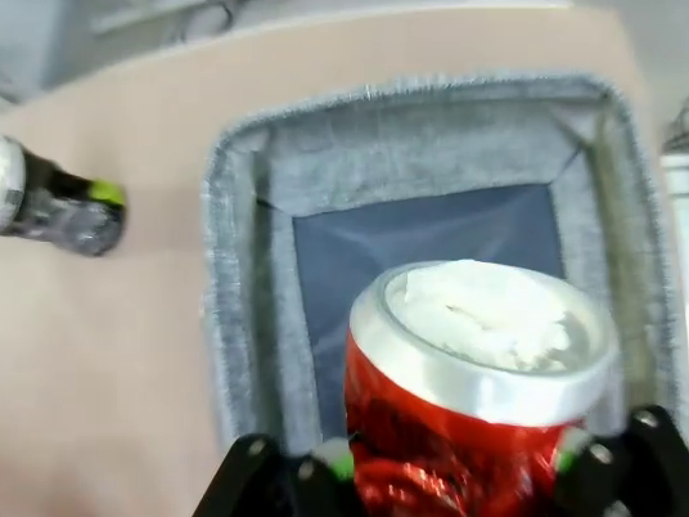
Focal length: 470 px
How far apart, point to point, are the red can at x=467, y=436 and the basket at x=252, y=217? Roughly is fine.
7 in
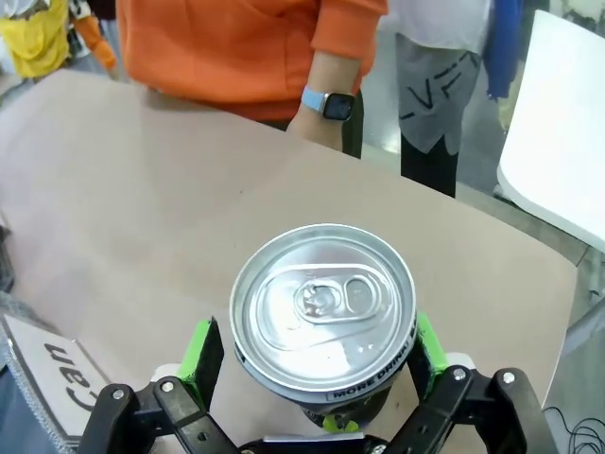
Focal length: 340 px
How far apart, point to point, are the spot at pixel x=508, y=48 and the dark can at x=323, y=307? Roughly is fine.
32 in
